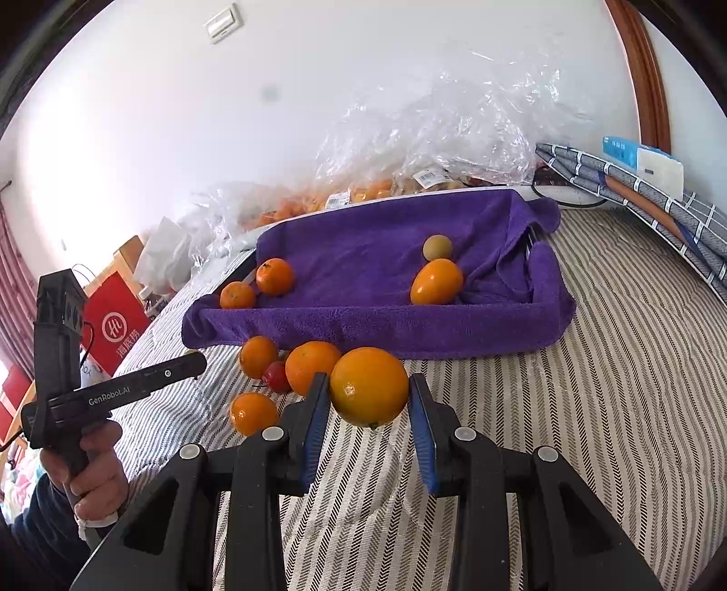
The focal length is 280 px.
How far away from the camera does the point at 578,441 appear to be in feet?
0.338

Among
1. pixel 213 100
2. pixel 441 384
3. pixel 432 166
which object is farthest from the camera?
pixel 213 100

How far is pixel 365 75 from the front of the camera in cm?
37.0

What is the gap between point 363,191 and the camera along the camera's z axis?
1.351 feet

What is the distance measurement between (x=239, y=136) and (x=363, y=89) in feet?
0.965

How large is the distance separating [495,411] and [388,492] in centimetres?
7.2

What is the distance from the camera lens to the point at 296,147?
48.7 cm

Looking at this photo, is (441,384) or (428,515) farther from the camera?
(441,384)

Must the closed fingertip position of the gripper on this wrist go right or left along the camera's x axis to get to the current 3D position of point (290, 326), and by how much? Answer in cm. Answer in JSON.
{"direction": "left", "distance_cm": 6.1}

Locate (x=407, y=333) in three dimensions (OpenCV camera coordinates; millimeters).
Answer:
(24, 15, 172)

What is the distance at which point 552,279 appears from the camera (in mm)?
152

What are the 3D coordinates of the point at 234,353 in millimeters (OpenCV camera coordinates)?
(-132, 43, 250)

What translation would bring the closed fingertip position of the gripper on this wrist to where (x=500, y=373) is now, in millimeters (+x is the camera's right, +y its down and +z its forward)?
(79, 2, 24)

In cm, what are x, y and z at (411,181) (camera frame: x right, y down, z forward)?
(6.4, -18.9, 38.0)

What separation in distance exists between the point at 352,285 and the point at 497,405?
0.562 feet

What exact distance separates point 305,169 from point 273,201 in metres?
0.097

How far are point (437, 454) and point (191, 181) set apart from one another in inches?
31.72

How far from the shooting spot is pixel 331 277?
290mm

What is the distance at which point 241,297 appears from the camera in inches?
10.80

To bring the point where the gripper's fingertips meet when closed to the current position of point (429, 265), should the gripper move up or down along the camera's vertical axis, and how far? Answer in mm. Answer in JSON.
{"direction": "up", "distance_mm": 68}

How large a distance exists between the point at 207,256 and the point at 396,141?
0.371m

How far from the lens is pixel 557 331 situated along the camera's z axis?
14.1 centimetres

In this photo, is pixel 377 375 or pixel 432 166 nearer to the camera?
pixel 377 375

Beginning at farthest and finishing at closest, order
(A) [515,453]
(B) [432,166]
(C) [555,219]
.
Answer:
(B) [432,166] → (C) [555,219] → (A) [515,453]

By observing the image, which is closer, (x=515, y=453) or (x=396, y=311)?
(x=515, y=453)

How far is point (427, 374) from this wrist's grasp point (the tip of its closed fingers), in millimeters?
56

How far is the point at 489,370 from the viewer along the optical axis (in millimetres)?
158
